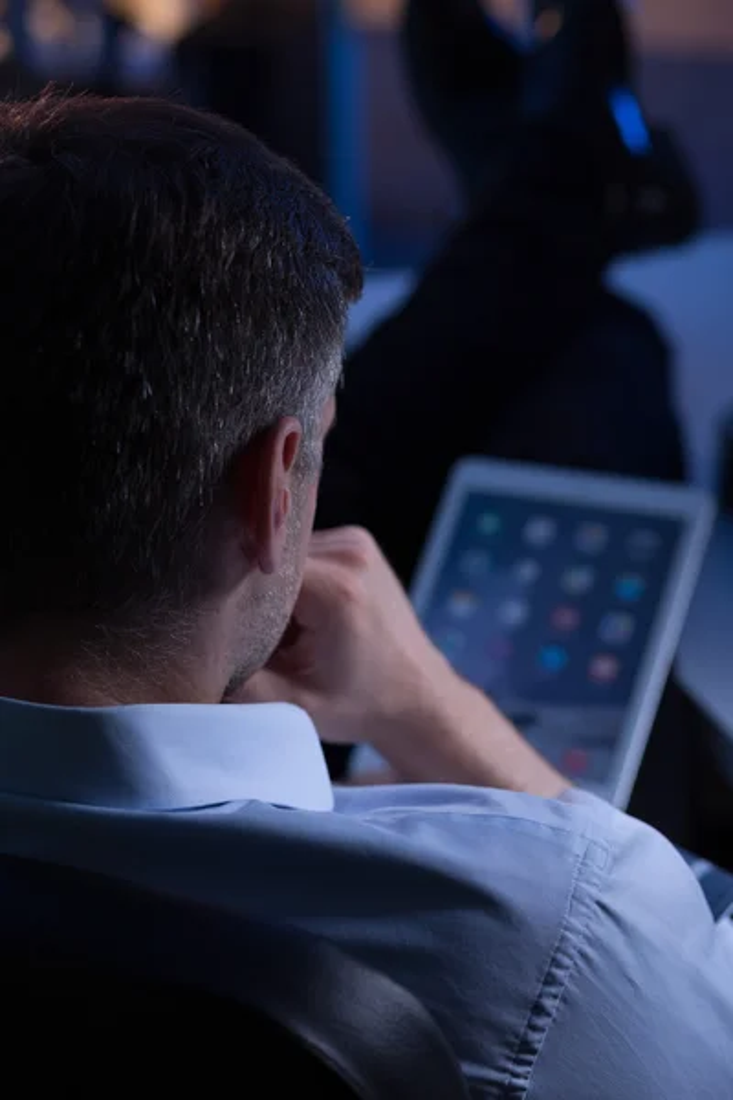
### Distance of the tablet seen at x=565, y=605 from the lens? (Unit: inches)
~52.8 in

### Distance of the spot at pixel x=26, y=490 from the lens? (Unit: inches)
~33.1 in

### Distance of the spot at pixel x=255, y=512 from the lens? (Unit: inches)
~34.4 in

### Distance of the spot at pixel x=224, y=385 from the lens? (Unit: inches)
~33.5 in

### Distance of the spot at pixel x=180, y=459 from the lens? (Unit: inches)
~33.5 in

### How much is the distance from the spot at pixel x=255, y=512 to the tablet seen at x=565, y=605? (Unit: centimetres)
~49.9 cm

